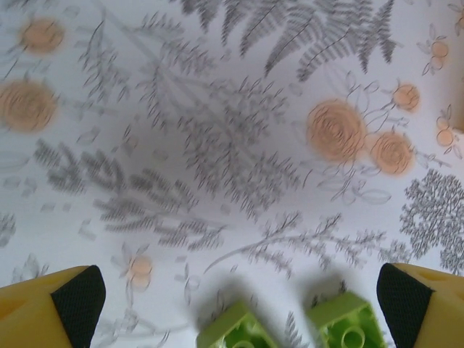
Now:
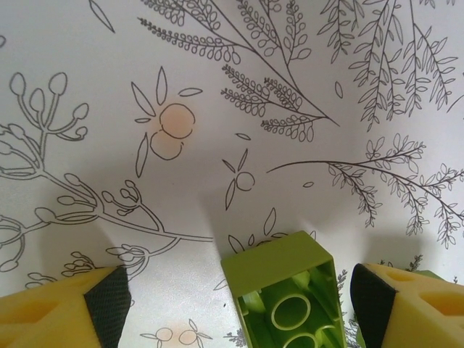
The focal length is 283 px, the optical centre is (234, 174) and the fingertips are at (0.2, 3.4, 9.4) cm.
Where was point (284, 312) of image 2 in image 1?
out of view
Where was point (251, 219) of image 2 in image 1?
[207, 303]
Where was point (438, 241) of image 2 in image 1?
[351, 266]
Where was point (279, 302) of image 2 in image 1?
[233, 346]
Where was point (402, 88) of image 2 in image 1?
[264, 190]
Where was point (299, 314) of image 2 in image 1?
out of view
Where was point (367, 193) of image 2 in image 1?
[277, 258]
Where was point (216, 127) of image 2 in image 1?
[164, 260]
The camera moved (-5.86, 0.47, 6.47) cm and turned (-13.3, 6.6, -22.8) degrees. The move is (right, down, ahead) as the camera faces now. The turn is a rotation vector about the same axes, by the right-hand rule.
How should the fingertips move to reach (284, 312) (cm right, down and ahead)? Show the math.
In image 1: out of view, so can't triangulate
Estimated depth ≈ 9.2 cm
Right of the camera = (x - centre x) · depth / focal length = (284 - 234) · 9.2 / 283 = 1.6 cm
Down from the camera = (y - centre y) · depth / focal length = (312 - 174) · 9.2 / 283 = 4.5 cm
Offset = (right, down, depth) - fingertips = (1.6, 4.5, 9.2) - (0.2, 3.4, 9.4) = (1.4, 1.1, -0.2) cm
Between the fingers? yes
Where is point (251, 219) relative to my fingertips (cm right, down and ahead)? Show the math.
In image 1: (207, 303)
Lens distortion: small
With the camera's turn undone = (207, 303) rotated by (13.3, -6.6, 22.8) degrees = (144, 208)
Parallax in x = 144 - 251 = -107 px
Pixels from centre = 144 - 234 = -90 px
Depth = (focal length · move right - pixels from centre · move ahead) / parallax = (283 · (-5.86) - (-90) · 6.47) / (-107) = (-1658.38 - (-582.3)) / (-107) = -1076.08 / (-107) = 10.1 cm
Right of the camera = (x - centre x) · depth / focal length = (251 - 234) · 10.1 / 283 = 0.6 cm
Down from the camera = (y - centre y) · depth / focal length = (219 - 174) · 10.1 / 283 = 1.6 cm
Offset = (right, down, depth) - fingertips = (0.6, 1.6, 10.1) - (0.2, 3.4, 9.4) = (0.4, -1.8, 0.7) cm
Between the fingers? maybe
